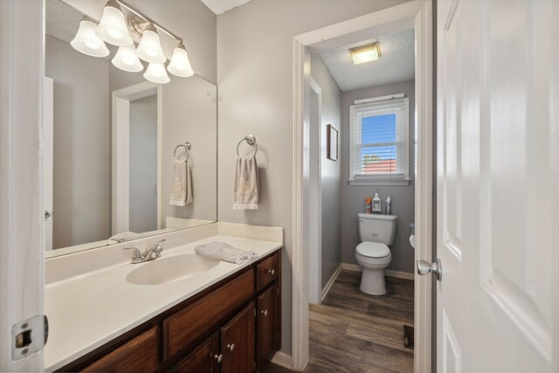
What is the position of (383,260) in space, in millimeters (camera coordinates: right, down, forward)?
(1068, 766, 2260)

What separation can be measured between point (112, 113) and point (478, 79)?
1422mm

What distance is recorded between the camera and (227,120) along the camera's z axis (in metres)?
1.72

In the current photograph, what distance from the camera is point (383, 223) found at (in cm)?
271

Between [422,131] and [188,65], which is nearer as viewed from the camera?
[422,131]

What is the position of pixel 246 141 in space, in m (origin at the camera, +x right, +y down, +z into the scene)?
(-0.24, -0.34, 1.62)

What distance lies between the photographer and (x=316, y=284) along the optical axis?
2.22 metres

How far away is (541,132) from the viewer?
23cm

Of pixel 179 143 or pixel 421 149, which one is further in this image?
pixel 179 143

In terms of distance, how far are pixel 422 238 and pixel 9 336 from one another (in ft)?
4.81

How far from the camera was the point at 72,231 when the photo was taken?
988 mm

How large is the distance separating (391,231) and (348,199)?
67 centimetres

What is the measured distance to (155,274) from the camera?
1.14 m

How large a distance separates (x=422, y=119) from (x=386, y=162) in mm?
1833

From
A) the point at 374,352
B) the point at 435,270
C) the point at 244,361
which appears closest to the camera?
the point at 435,270

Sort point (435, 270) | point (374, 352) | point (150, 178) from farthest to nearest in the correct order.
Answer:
point (374, 352) > point (150, 178) > point (435, 270)

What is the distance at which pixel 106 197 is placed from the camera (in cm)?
110

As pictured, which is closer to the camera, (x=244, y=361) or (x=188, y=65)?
(x=244, y=361)

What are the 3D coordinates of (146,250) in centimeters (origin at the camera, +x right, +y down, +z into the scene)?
(-73, 35, 120)

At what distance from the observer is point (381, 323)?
190cm

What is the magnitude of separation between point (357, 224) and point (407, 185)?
2.59ft

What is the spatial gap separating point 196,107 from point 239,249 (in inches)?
41.9

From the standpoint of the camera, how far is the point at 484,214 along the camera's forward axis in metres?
0.38
